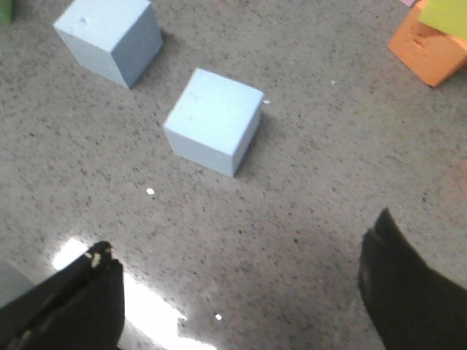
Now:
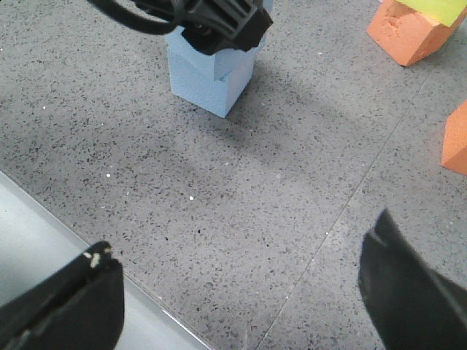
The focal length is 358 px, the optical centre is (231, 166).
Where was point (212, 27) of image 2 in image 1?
moved
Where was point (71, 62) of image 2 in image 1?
[67, 129]
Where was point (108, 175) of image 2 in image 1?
hidden
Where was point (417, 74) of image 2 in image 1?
[447, 94]
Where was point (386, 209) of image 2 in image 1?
hidden
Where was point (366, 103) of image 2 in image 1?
[390, 140]
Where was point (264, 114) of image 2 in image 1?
[276, 168]
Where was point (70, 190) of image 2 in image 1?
hidden
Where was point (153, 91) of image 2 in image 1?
[154, 154]
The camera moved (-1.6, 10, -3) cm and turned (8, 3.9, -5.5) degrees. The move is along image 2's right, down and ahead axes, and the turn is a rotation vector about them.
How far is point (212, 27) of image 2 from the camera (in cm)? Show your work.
Match in image 1: it moved, so can't triangulate
Estimated depth ≈ 21.4 cm
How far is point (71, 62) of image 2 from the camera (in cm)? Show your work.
Match in image 1: (67, 129)
Lens distortion: small
Without the rotation = (67, 129) rotated by (-8, -3.9, 5.5) degrees = (40, 162)
Disparity in y = 162 − 62 = 100 px
Pixels from centre = 162 − 166 = -4 px
Depth = (focal length × move down − pixels from centre × move ahead) / disparity = (358 × 10 − (-4) × (-3)) / 100 = (3580 − 12) / 100 = 3568 / 100 = 35.7 cm
